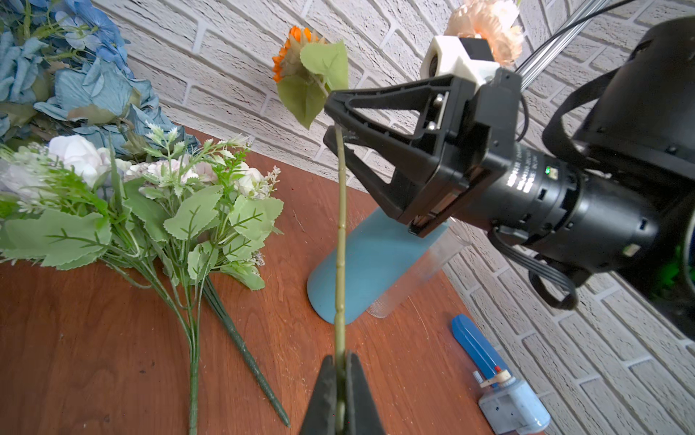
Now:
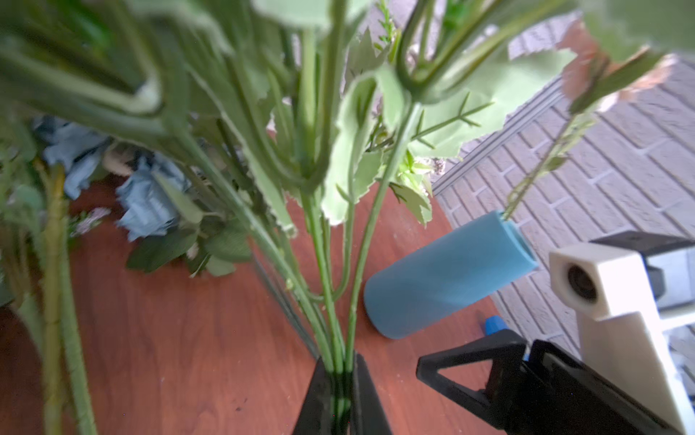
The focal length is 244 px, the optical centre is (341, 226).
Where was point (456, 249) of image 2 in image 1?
[376, 221]
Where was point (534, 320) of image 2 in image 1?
[507, 320]
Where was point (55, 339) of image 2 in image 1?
out of view
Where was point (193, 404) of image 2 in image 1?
[91, 361]
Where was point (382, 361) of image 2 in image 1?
[322, 346]
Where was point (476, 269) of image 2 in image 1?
[392, 235]
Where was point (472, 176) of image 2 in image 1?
hidden
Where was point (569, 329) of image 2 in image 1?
[541, 326]
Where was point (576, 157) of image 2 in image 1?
hidden
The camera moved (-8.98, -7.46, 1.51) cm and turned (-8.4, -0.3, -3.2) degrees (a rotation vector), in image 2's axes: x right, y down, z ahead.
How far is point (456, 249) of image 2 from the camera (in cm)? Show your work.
Match in image 1: (376, 221)
Lens distortion: small
Corrected for the turn = (376, 221) rotated by (8.4, 0.3, 3.2) degrees = (379, 187)
Parallax in x = 379 - 456 = -77 px
Pixels from centre = 379 - 341 = 38 px
Depth = (focal length · move right - pixels from centre · move ahead) / parallax = (244 · (-8.98) - 38 · 1.51) / (-77) = (-2191.12 - 57.38) / (-77) = -2248.5 / (-77) = 29.2 cm
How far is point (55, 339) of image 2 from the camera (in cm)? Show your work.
Match in image 1: out of view, so can't triangulate
Estimated depth ≈ 15.0 cm
